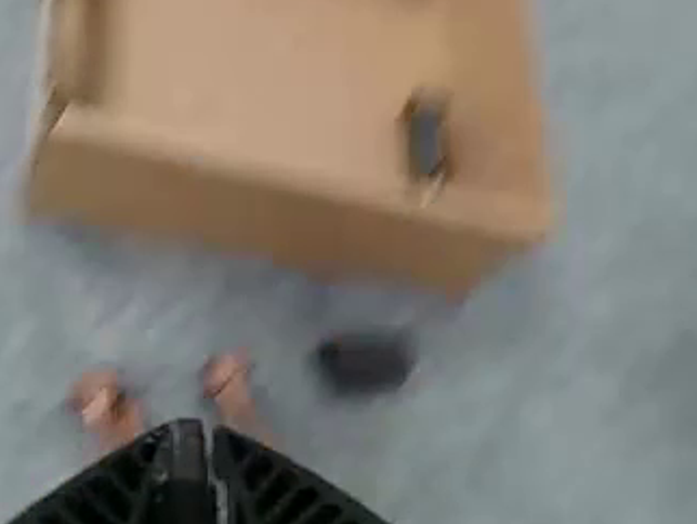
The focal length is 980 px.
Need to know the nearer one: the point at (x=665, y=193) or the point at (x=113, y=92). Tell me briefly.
the point at (x=113, y=92)
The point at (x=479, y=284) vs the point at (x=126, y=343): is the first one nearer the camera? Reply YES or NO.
NO
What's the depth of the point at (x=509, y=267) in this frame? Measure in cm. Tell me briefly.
Around 42.4 cm.
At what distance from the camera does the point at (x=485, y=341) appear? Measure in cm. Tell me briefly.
Maybe 40.2 cm.
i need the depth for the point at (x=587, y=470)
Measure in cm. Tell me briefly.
39.4 cm.
